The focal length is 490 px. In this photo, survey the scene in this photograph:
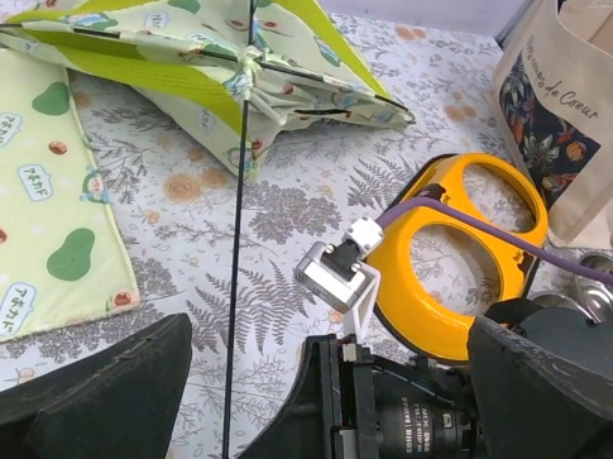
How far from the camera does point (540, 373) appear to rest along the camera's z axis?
9.1 centimetres

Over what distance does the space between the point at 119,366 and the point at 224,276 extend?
16.63 inches

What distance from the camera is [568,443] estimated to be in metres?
0.080

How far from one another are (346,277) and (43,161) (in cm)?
37.2

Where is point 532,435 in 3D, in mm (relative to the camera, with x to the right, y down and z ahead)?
(45, 41, 94)

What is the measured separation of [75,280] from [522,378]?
16.99 inches

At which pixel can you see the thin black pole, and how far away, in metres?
(235,278), 0.513 metres

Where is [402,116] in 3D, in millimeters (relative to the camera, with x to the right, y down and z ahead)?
(132, -153, 677)

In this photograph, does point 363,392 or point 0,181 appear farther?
point 0,181

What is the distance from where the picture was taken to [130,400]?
10.3cm

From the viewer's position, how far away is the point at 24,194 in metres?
0.479

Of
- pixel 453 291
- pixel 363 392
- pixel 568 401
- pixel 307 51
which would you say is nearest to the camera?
pixel 568 401

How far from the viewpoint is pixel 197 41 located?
463mm

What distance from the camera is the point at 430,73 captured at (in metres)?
0.878

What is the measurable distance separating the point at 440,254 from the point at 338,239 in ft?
0.478

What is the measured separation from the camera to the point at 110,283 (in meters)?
0.459

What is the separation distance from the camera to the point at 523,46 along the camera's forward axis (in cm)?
73.0

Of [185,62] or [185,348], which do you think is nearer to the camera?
[185,348]
